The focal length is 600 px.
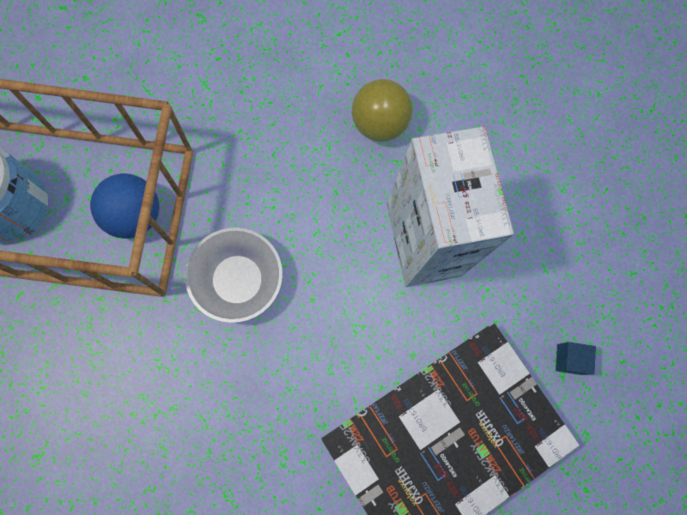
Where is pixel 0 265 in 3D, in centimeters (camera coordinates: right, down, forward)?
(-33.1, 0.8, 58.0)

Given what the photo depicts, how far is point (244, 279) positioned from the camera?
63.4cm

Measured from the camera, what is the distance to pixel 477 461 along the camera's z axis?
585mm

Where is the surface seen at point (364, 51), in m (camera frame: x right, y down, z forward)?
(0.025, -0.243, 0.707)

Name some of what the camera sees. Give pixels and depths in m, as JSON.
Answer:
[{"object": "block", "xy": [575, 358], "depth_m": 0.608}, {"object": "box", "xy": [447, 206], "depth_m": 0.482}, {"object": "ball", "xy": [381, 110], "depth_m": 0.621}]

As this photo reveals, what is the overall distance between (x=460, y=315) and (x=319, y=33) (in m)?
0.367

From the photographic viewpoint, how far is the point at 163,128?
55.2cm

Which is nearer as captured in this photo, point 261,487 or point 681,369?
point 261,487

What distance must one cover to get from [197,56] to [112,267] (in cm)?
29.9

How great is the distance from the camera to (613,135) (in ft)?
2.291

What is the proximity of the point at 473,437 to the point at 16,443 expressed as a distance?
0.449 meters

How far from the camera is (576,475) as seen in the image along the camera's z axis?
610 mm

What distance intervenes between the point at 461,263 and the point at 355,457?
21.2cm

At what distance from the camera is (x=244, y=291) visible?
63.2cm

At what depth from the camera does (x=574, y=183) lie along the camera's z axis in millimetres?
682

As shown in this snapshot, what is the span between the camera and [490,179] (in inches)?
19.23

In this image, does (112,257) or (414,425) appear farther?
(112,257)
